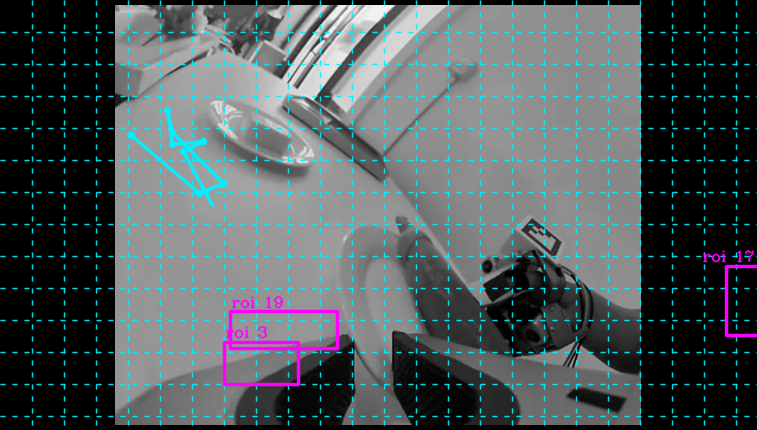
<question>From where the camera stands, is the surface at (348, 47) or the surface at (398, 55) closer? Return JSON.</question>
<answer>{"estimate": "surface at (398, 55)"}</answer>
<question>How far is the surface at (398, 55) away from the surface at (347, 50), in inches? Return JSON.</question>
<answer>{"estimate_in": 52}</answer>
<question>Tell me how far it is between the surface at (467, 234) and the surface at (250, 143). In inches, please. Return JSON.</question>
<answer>{"estimate_in": 25}</answer>
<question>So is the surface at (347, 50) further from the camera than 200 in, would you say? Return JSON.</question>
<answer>{"estimate": false}</answer>
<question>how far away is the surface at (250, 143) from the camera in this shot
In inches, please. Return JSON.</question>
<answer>{"estimate_in": 8}</answer>
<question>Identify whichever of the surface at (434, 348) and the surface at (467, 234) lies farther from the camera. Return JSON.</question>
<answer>{"estimate": "surface at (467, 234)"}</answer>
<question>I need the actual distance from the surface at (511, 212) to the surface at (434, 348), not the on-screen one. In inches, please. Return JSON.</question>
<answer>{"estimate_in": 25}</answer>
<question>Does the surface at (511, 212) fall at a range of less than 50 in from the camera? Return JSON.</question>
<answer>{"estimate": true}</answer>
